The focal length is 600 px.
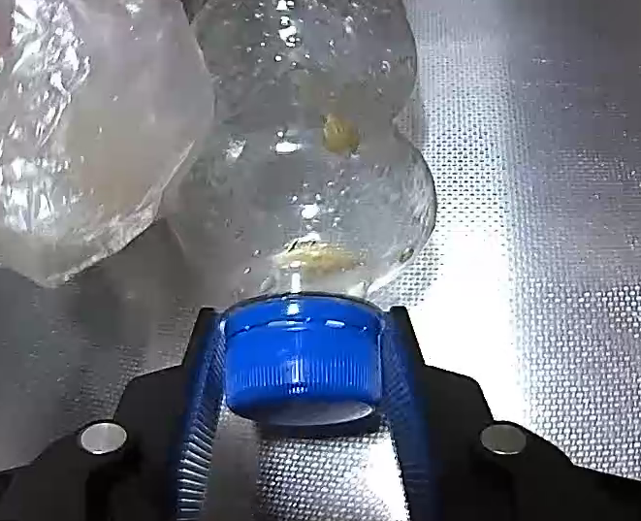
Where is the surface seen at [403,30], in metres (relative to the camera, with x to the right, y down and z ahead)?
(0.021, -0.057, 0.141)

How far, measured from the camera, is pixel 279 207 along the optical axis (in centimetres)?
11.7

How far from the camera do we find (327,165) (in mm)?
118

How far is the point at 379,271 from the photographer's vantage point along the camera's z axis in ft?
0.407

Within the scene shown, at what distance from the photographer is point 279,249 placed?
0.116m

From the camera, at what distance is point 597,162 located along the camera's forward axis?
157 millimetres

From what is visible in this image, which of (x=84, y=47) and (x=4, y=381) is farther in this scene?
(x=4, y=381)

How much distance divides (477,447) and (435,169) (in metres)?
0.103

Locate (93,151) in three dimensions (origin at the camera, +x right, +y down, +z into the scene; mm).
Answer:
(-38, -17, 93)

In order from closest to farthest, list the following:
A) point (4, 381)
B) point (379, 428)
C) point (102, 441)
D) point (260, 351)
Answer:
1. point (102, 441)
2. point (260, 351)
3. point (379, 428)
4. point (4, 381)

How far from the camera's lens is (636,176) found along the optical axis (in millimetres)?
153

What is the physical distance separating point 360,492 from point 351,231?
0.060m

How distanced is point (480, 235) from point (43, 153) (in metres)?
0.109

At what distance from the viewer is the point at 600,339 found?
134mm

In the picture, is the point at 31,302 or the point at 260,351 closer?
the point at 260,351

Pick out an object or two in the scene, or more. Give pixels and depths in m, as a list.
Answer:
- bottle (308, 86): 0.121 m

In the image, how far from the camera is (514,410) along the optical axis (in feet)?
0.429

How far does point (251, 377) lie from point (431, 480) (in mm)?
42
